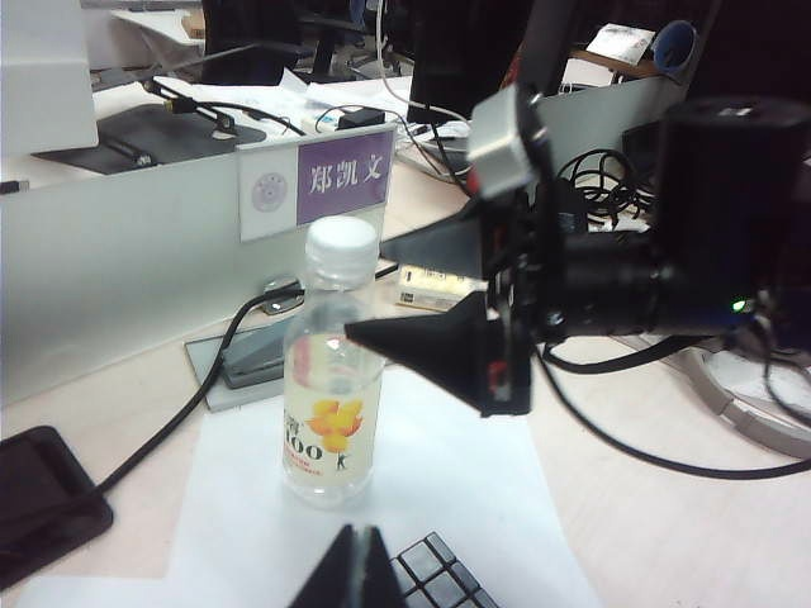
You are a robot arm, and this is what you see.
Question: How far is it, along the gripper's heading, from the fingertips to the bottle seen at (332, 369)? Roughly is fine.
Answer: 21 centimeters

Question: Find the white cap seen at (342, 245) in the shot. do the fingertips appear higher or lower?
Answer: Lower

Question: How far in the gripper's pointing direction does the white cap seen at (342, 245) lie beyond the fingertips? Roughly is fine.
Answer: 22 centimeters

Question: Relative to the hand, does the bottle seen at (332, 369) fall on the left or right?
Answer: Left

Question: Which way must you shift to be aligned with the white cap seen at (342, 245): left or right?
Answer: Left

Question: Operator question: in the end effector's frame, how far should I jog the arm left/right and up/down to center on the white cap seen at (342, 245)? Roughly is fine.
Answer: Left 3 centimeters, down 4 centimeters

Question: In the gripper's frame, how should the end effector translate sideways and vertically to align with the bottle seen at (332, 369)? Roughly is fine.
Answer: Left 4 centimeters, down 12 centimeters

